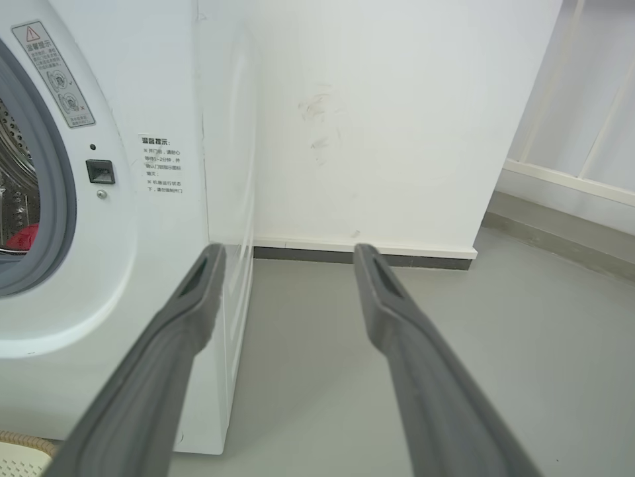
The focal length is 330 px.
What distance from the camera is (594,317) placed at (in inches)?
37.98

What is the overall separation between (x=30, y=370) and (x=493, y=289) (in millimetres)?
1116

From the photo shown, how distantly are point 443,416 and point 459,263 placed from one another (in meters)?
1.117

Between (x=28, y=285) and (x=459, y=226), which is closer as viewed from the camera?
(x=28, y=285)

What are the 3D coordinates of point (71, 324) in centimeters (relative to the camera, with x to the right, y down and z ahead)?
(-30.0, 10.6, 36.8)

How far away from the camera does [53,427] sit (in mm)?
454

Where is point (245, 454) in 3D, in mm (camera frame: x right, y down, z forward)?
(-122, 365, 540)

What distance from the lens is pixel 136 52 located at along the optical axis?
8.66 inches

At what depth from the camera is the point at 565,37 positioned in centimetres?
123.0

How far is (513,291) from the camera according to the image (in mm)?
1041

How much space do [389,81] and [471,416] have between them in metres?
0.879

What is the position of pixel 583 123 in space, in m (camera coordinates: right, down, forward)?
(0.992, -0.430, 1.281)

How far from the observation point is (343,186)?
95.3 cm

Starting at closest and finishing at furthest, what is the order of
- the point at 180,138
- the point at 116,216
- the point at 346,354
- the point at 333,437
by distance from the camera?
1. the point at 180,138
2. the point at 116,216
3. the point at 333,437
4. the point at 346,354

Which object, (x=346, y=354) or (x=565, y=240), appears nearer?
(x=346, y=354)

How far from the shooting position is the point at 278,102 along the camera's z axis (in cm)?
83.4

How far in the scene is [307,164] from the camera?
3.014 feet

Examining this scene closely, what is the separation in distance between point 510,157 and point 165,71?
1579mm

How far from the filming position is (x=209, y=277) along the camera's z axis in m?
0.092

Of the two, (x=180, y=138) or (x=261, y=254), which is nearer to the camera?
(x=180, y=138)

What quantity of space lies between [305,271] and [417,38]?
67.9 centimetres

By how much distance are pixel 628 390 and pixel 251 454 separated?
0.822 metres

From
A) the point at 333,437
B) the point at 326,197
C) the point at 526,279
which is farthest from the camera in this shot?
the point at 526,279
